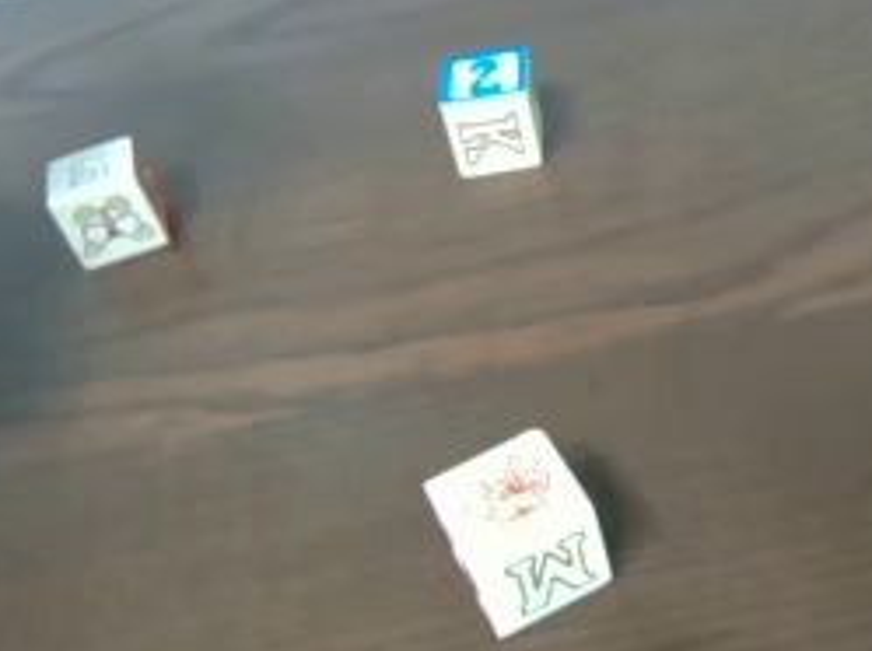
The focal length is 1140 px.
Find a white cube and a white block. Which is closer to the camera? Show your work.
White cube: pixel (110, 208), depth ≈ 37.6 cm
White block: pixel (513, 505), depth ≈ 25.5 cm
Compare the depths: 25.5 < 37.6
Answer: white block
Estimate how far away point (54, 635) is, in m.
0.285
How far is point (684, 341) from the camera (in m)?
0.319
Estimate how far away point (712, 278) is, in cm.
33.5
